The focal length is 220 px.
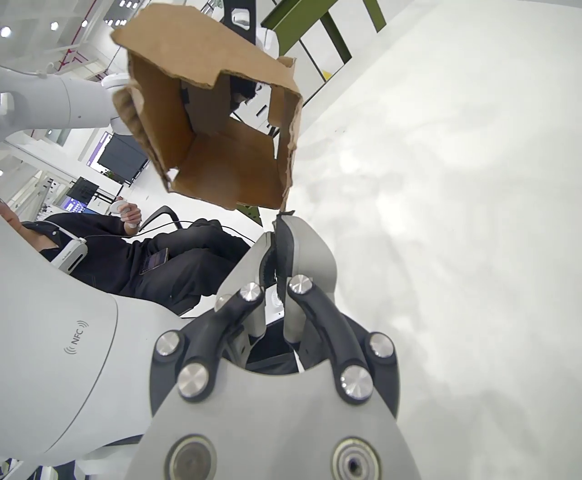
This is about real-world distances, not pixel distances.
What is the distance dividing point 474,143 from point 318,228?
0.805ft

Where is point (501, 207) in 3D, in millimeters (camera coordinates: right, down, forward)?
(234, -25, 208)

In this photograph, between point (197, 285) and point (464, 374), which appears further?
point (197, 285)

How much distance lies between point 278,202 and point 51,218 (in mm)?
1109

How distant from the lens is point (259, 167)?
168 mm

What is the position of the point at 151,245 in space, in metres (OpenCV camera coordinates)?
(-0.563, 0.059, 0.948)

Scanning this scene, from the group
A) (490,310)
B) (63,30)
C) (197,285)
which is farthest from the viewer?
(63,30)

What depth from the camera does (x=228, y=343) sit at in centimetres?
7.2

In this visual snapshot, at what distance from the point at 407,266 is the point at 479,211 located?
3.86 inches

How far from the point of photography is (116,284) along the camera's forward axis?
84.0 cm

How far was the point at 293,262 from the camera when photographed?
0.308 feet

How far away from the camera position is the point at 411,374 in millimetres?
207

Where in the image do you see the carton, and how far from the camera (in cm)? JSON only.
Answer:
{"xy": [226, 160], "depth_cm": 16.1}

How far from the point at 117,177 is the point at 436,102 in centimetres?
647.1

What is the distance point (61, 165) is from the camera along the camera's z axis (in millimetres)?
4531

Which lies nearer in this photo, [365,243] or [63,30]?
[365,243]

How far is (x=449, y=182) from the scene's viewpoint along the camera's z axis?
255mm

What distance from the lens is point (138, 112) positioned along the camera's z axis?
0.291 feet
